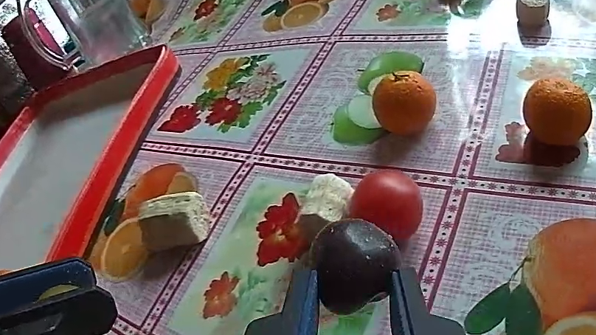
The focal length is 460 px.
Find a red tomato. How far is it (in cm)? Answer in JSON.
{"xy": [387, 203], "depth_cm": 18.4}
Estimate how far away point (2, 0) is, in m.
0.69
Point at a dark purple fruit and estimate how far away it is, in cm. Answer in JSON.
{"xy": [356, 265], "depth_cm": 12.0}
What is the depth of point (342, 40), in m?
0.33
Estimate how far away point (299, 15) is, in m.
0.39
